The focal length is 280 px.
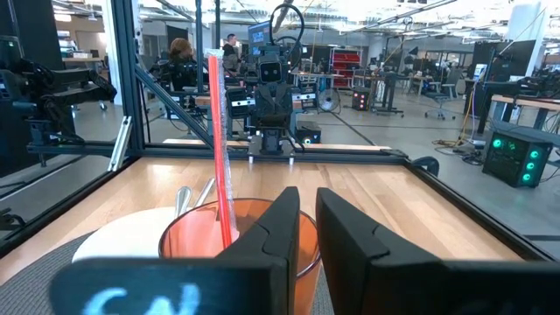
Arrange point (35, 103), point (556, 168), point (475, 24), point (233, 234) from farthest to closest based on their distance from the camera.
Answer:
1. point (475, 24)
2. point (556, 168)
3. point (35, 103)
4. point (233, 234)

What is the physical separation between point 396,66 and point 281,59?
478.6 centimetres

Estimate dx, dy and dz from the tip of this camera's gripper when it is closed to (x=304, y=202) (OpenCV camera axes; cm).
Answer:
(4.4, 7.5, 46.4)

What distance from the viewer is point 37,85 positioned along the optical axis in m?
0.741

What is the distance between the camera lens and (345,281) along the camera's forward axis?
74 millimetres

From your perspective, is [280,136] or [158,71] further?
[158,71]

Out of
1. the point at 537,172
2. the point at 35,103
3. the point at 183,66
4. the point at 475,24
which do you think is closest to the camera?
the point at 35,103

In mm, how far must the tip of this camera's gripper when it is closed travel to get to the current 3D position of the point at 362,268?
48

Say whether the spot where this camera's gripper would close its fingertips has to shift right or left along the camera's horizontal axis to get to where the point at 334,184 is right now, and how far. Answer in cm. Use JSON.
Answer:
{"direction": "right", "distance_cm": 12.3}

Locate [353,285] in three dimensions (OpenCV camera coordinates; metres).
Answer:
(0.018, 0.032, 0.069)

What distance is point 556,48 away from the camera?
138.17 inches

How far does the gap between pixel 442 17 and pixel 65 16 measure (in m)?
5.764

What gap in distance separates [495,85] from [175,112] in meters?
3.906

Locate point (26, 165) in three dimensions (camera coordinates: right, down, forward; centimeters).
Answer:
(-222.3, 8.5, 247.7)

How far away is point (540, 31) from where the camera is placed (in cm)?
338.7

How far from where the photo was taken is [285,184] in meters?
0.655

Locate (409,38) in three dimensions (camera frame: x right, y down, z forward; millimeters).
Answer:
(2181, -1969, 4679)

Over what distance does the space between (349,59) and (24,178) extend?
439.7 cm

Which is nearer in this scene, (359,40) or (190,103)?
(190,103)

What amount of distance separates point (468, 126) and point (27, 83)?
15.060ft

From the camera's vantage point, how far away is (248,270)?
3.4 cm

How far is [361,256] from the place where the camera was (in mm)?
63

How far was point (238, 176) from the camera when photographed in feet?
2.260

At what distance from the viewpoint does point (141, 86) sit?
30.05 inches

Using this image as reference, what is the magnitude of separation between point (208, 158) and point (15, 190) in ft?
7.200

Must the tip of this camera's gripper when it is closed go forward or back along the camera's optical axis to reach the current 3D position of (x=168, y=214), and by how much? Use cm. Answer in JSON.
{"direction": "forward", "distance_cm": 26.1}

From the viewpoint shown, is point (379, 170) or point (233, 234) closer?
point (233, 234)
